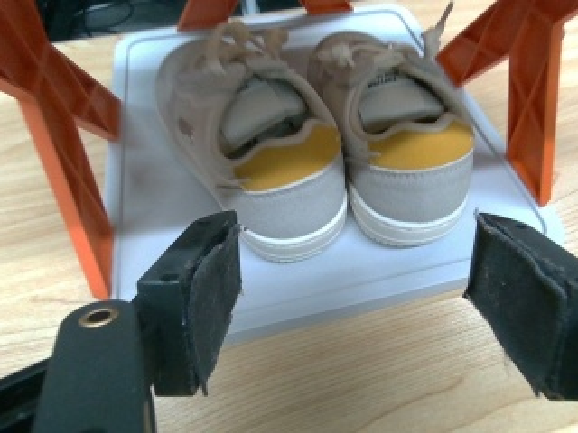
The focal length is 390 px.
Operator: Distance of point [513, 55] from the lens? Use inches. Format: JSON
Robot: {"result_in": 8.2}
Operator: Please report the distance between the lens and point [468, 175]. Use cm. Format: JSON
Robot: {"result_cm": 17.5}
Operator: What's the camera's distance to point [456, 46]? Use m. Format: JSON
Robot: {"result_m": 0.263}
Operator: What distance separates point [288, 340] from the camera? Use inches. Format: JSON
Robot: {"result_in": 7.4}
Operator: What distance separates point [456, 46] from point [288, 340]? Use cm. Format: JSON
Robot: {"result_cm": 22.5}
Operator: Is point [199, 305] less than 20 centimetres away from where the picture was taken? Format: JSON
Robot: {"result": true}
